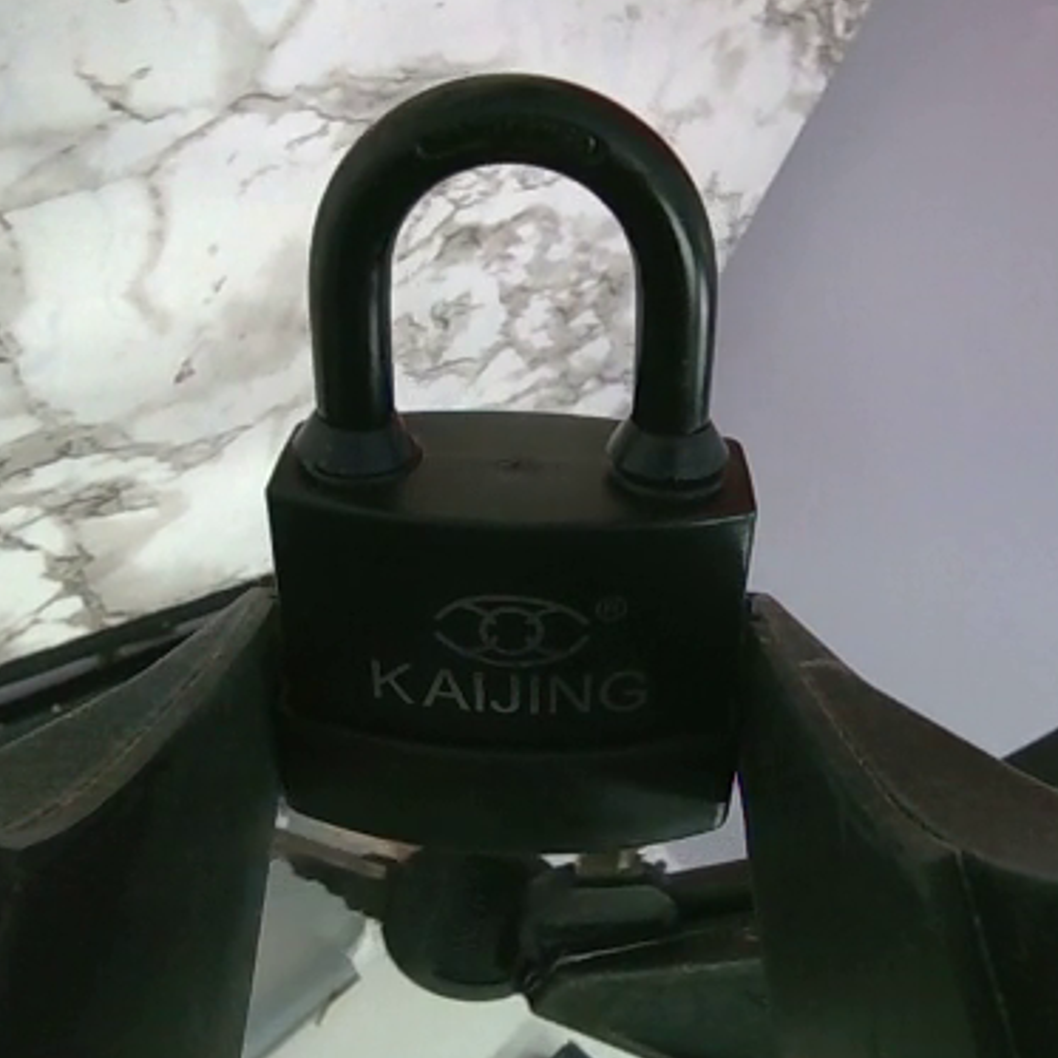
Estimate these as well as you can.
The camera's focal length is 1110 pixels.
Estimate how far from the lens the black arched-shackle metal padlock is. In m, please. 0.115 m.
How long is the black arched-shackle metal padlock in actual size (m)? 0.084 m.
I'm about to grab the black arched-shackle metal padlock. How wide is it (m)? 0.050 m.
